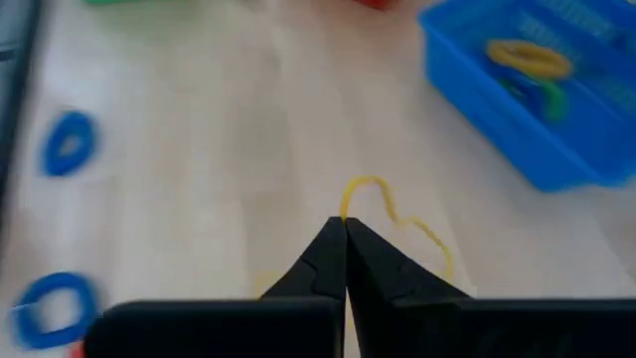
Operator: What is the depth value of point (208, 56) in cm?
Robot: 29.9
Operator: Which has the larger distance to the camera, point (126, 179) or point (85, 304)?
Robot: point (126, 179)
Operator: Measure point (65, 39) to point (208, 56), straight line. Give it in cm.
Robot: 16.1
Operator: the depth at point (152, 158) in cm?
Robot: 25.9
Operator: Check which of point (65, 39) and point (555, 122) is farther from the camera.
Robot: point (65, 39)
Operator: Could you estimate how far point (519, 176) is from the camera in cm?
Robot: 22.7
Operator: What distance is there between point (555, 122) and point (519, 176) in cm?
Robot: 5.2
Operator: Tell me the distance between point (126, 179) and point (152, 158). Give it in cm.
Robot: 2.5
